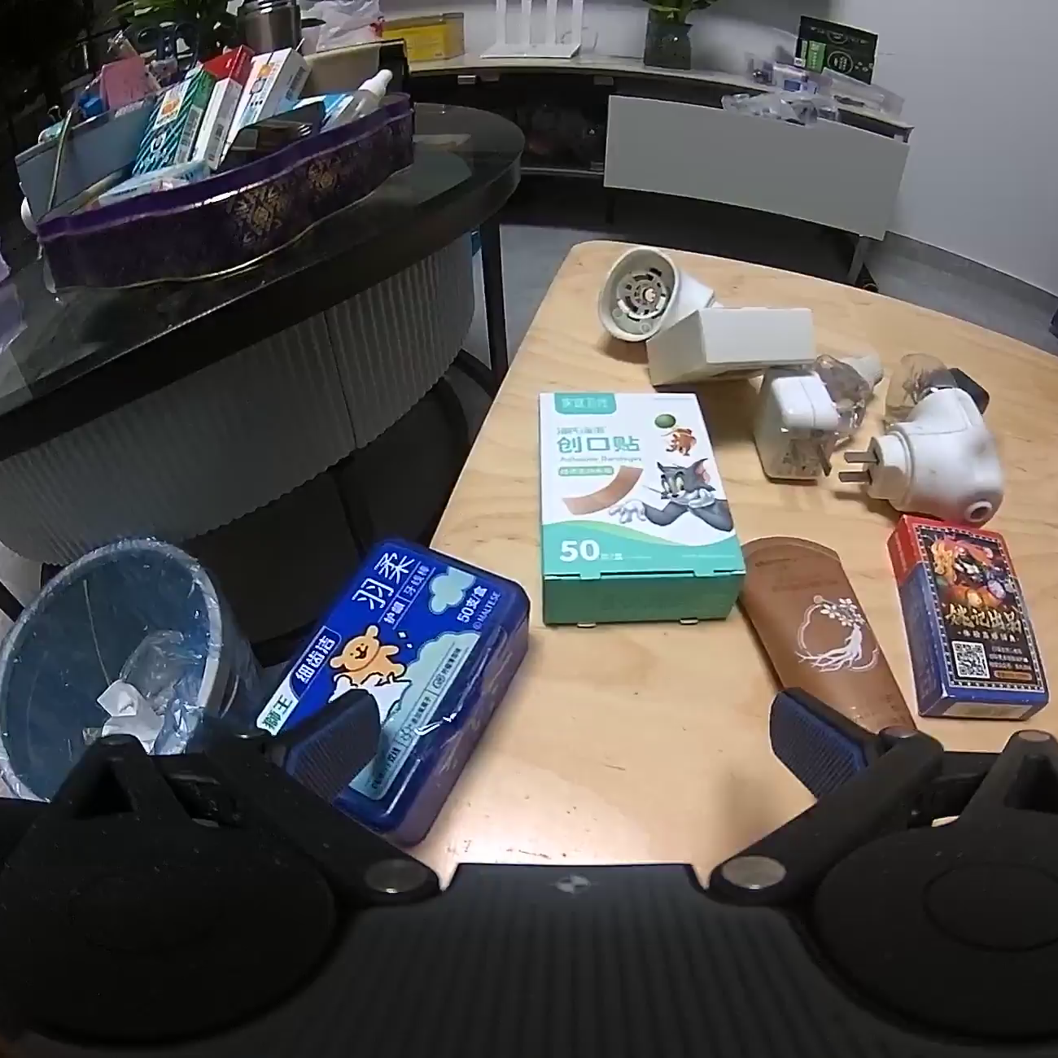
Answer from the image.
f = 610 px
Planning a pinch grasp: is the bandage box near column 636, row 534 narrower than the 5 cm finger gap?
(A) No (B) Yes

(A)

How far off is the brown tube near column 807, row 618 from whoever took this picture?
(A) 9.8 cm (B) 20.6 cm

(B)

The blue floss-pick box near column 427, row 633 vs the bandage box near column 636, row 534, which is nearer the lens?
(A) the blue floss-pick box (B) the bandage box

(A)

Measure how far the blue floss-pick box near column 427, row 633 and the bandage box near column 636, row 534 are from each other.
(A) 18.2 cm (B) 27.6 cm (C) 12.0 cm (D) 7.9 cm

(D)

